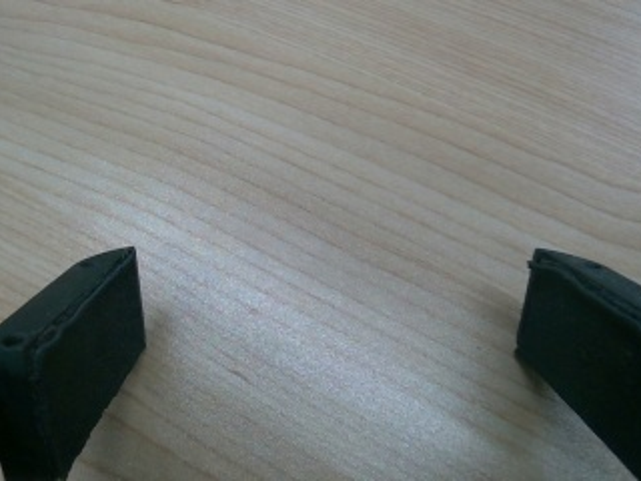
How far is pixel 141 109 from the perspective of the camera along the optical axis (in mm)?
129

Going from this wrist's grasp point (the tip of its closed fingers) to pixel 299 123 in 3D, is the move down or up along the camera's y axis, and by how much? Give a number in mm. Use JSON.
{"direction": "up", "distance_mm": 41}

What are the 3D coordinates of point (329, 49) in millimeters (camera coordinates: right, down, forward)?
(3, -63, 144)

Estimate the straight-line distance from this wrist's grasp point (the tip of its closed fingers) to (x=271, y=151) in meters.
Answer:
0.037

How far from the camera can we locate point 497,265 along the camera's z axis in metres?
0.110

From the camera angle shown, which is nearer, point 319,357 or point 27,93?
point 319,357

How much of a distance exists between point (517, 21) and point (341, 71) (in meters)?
0.067

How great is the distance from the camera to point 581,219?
118 millimetres

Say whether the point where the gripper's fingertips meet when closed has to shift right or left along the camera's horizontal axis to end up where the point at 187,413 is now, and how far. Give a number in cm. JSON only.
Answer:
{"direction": "left", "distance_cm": 3.0}

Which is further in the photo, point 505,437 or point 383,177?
point 383,177

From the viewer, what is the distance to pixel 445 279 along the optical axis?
0.108m

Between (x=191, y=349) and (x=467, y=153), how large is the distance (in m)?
0.091

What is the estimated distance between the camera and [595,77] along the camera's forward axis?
0.469 ft

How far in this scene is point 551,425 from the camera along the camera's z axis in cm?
9.4

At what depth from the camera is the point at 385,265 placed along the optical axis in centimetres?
10.9

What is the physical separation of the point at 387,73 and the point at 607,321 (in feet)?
0.334

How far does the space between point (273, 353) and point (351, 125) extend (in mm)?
70

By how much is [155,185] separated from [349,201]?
5.3cm

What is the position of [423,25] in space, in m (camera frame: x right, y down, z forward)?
(0.035, -0.074, 0.152)

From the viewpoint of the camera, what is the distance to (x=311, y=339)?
0.099 meters

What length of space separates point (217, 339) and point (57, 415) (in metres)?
0.042

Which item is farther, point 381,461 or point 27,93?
point 27,93

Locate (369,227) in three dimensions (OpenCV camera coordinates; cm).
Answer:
(1.2, -0.3, 11.4)

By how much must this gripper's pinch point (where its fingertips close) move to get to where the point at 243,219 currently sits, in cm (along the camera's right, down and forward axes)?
(-2.2, -1.2, 0.0)

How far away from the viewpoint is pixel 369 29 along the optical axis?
0.491 feet
